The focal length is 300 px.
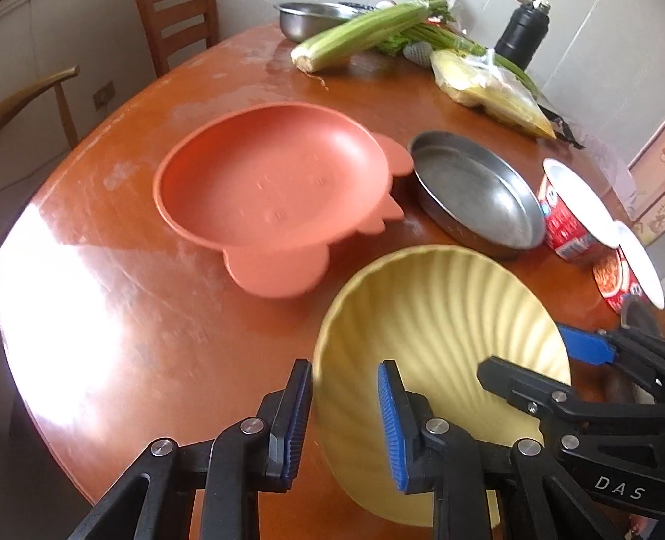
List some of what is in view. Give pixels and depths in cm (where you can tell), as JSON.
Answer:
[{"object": "round metal pan", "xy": [477, 195], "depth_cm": 24.3}, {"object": "yellow shell-shaped plate", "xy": [441, 318], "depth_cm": 15.3}, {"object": "orange animal-shaped plate", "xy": [265, 190], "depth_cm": 19.0}, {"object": "steel bowl", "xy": [309, 15]}, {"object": "round wooden table", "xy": [124, 298], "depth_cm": 13.7}]

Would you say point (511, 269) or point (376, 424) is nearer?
point (376, 424)

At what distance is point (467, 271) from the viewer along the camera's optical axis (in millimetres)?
158

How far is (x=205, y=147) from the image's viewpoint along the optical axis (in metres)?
0.183

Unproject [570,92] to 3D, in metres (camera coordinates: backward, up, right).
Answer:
(-0.827, 0.796, 1.002)

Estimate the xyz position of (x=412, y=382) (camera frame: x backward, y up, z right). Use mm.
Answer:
(-135, -54, 39)

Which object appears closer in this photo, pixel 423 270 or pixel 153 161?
pixel 423 270

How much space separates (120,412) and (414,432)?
0.431 feet

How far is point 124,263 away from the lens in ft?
0.485

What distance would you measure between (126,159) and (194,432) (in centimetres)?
21.1

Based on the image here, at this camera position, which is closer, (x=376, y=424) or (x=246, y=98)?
(x=376, y=424)

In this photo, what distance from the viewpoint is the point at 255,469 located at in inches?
2.52

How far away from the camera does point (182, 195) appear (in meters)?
0.160

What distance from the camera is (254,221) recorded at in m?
0.175

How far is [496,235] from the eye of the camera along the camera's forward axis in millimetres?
219

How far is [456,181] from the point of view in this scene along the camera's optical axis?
9.66 inches

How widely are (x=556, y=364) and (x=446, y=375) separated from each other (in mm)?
72

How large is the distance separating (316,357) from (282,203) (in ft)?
0.350
